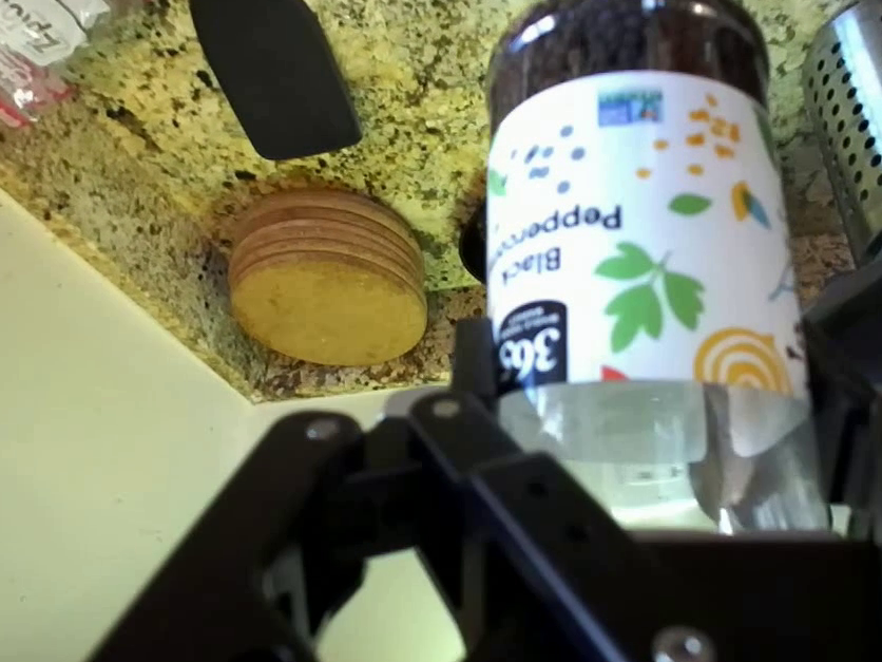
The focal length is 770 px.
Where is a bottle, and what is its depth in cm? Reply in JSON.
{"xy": [637, 232], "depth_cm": 13.6}
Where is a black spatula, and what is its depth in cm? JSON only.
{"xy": [262, 37], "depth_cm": 55.9}
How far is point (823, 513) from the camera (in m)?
0.131
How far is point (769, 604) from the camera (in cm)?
8.5
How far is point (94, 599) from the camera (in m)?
0.594
